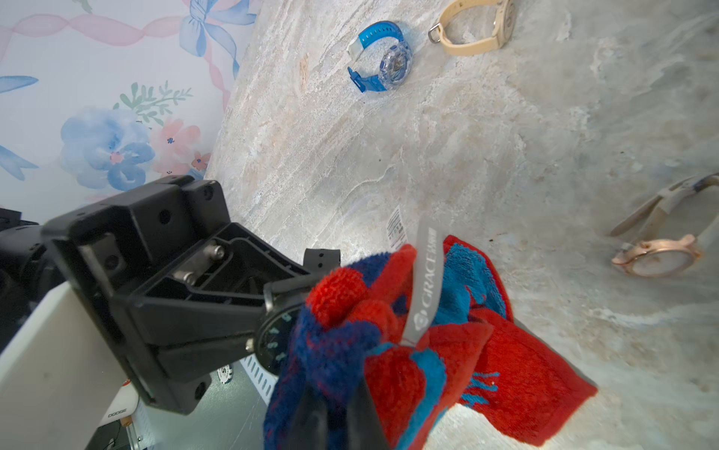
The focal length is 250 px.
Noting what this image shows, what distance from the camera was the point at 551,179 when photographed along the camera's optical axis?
20.7 centimetres

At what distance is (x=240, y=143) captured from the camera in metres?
0.482

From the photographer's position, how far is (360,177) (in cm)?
31.6

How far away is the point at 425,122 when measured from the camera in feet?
0.899

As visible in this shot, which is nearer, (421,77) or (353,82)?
(421,77)

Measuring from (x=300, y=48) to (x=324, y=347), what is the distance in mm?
454

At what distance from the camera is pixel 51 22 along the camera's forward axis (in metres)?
0.372

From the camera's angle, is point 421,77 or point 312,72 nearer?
point 421,77

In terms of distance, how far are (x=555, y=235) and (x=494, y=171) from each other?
0.069 m

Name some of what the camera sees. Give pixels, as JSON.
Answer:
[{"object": "rose-gold watch", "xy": [657, 259]}]

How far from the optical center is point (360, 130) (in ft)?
1.061

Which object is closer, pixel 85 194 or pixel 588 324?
pixel 588 324

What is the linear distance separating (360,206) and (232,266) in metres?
0.200

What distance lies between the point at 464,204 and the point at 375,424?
22.0cm

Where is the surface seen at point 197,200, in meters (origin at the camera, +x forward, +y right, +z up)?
(0.129, -0.075, 0.012)

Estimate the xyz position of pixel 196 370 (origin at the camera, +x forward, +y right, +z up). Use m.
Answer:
(0.109, -0.063, -0.059)

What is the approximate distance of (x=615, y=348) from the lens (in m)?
0.177

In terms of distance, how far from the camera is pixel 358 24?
0.342m
